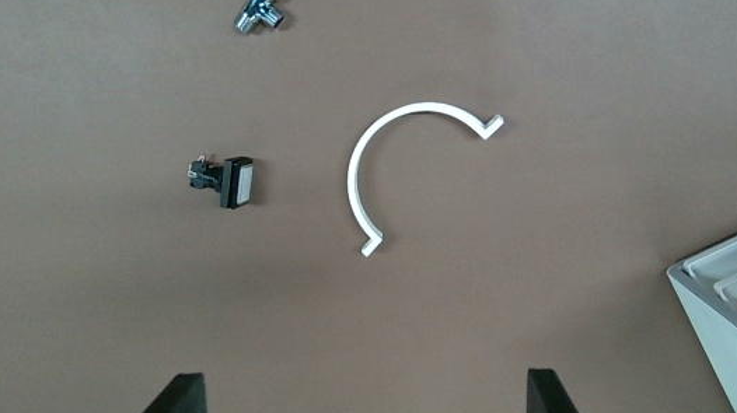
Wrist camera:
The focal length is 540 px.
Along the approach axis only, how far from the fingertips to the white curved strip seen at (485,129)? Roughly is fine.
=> 38cm
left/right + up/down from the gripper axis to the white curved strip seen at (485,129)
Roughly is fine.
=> 9cm to the right and 8cm up
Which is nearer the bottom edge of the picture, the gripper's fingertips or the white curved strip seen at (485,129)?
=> the gripper's fingertips
